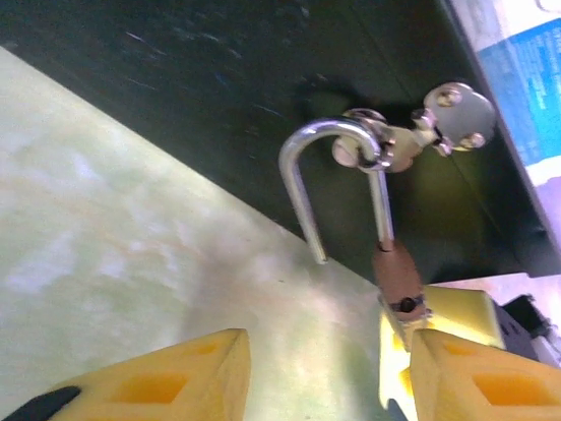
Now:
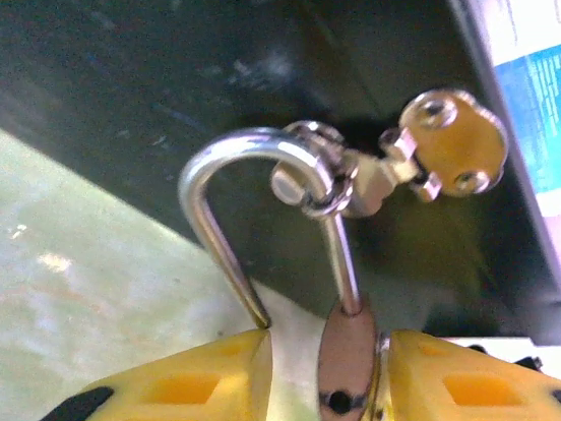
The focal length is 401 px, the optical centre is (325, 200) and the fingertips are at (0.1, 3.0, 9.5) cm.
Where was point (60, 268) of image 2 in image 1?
[176, 228]
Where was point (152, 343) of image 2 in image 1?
[236, 285]
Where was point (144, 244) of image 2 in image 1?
[224, 212]
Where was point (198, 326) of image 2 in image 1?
[264, 274]
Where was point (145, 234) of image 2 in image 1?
[225, 204]
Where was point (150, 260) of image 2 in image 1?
[229, 224]
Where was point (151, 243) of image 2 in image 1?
[229, 211]
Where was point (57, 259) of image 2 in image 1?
[172, 222]
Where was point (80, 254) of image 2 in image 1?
[186, 219]
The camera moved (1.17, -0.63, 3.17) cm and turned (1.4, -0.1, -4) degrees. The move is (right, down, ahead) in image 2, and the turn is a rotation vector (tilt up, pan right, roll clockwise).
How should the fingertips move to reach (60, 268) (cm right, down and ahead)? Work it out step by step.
Same point in image 1: (176, 228)
Lens distortion: small
Corrected for the turn = (176, 228) rotated by (-1.4, 0.1, 4) degrees = (175, 227)
Parallax in x = 175 - 60 = 115 px
Pixels from centre = 175 - 325 = -150 px
Depth = (focal length * move right - pixels from centre * move ahead) / parallax = (401 * 1.17 - (-150) * 3.17) / 115 = (469.17 - (-475.5)) / 115 = 944.67 / 115 = 8.2 cm
Right of the camera = (x - centre x) * depth / focal length = (60 - 325) * 8.2 / 401 = -5.4 cm
Down from the camera = (y - centre y) * depth / focal length = (268 - 200) * 8.2 / 401 = 1.4 cm
Offset = (right, down, depth) - fingertips = (-5.4, 1.4, 8.2) - (0.1, 3.0, 9.5) = (-5.5, -1.6, -1.3) cm
Would the fingertips close on that exact spot? no
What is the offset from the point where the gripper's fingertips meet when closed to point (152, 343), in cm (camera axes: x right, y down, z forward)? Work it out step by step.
Same point in image 1: (236, 285)
Lens distortion: small
Corrected for the turn = (236, 285) rotated by (-1.4, 0.1, 4) degrees = (230, 289)
Parallax in x = 230 - 152 = 78 px
Pixels from centre = 230 - 325 = -95 px
Depth = (focal length * move right - pixels from centre * move ahead) / parallax = (401 * 1.17 - (-95) * 3.17) / 78 = (469.17 - (-301.15)) / 78 = 770.32 / 78 = 9.9 cm
Right of the camera = (x - centre x) * depth / focal length = (152 - 325) * 9.9 / 401 = -4.3 cm
Down from the camera = (y - centre y) * depth / focal length = (343 - 200) * 9.9 / 401 = 3.5 cm
Offset = (right, down, depth) - fingertips = (-4.3, 3.5, 9.9) - (0.1, 3.0, 9.5) = (-4.4, 0.5, 0.4) cm
Would the fingertips close on that exact spot? maybe
